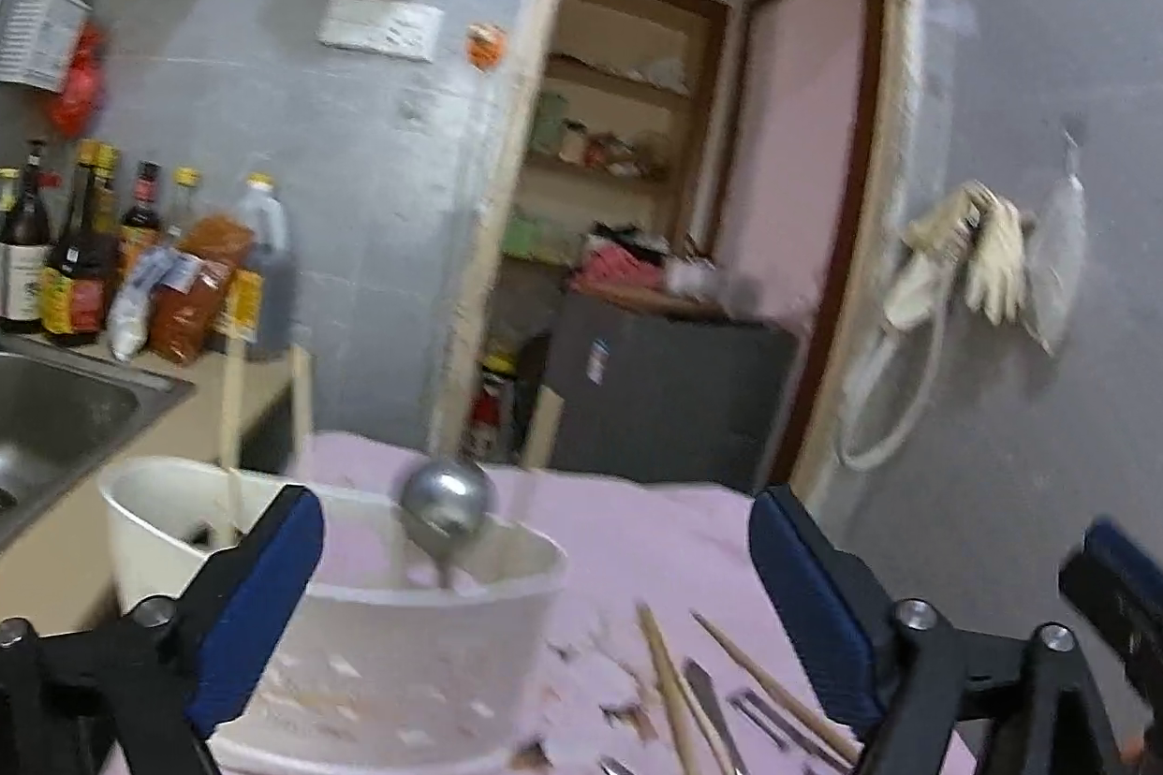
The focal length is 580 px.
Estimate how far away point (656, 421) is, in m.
1.33
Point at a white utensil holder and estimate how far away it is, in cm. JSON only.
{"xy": [377, 679], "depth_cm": 17.6}
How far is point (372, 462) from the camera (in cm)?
51.2
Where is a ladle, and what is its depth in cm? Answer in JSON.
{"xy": [446, 499], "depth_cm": 23.9}
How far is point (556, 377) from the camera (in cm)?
161.8
